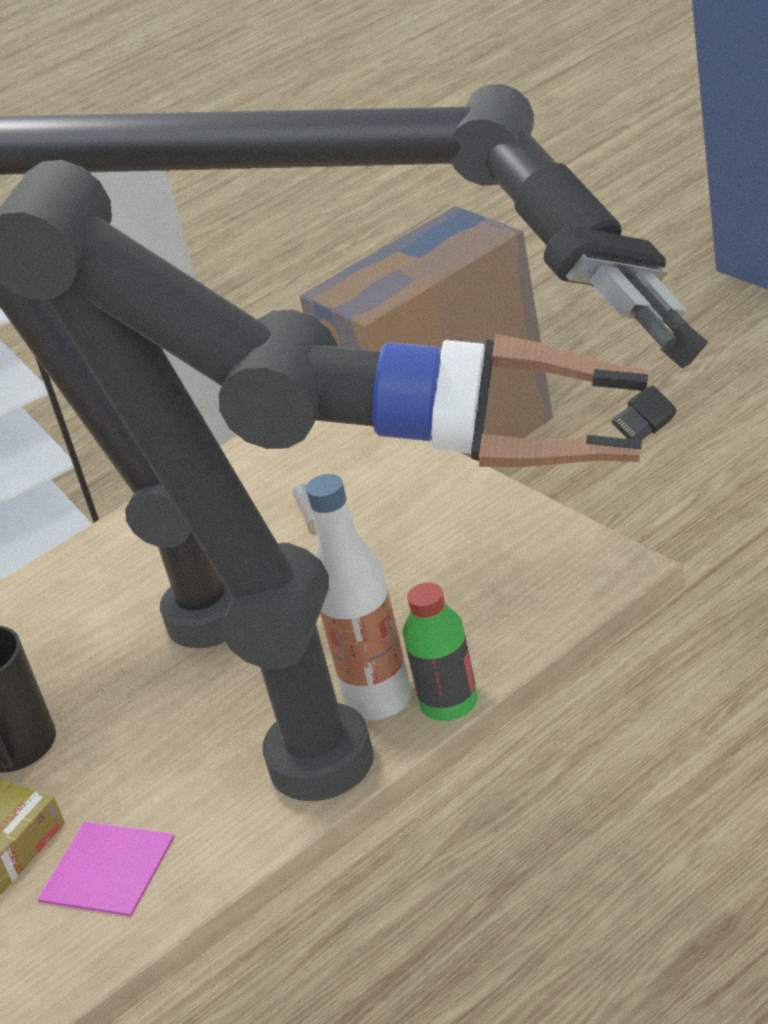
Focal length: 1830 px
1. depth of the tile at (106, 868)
1.48 metres.
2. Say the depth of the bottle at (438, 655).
1.51 metres.
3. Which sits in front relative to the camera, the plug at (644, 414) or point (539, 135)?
The plug at (644, 414).
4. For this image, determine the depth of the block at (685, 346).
1.39 metres.
